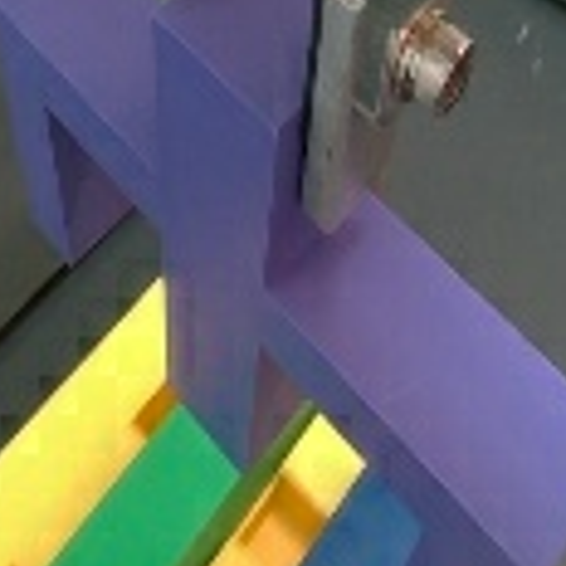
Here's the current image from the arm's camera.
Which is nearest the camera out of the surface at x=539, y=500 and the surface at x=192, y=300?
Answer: the surface at x=539, y=500
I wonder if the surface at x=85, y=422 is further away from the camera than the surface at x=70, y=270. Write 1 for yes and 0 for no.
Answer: 0
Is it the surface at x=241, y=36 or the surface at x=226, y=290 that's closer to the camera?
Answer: the surface at x=241, y=36
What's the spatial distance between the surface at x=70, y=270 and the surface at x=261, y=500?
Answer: 18.1 cm
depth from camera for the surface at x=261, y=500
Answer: 34.8 cm
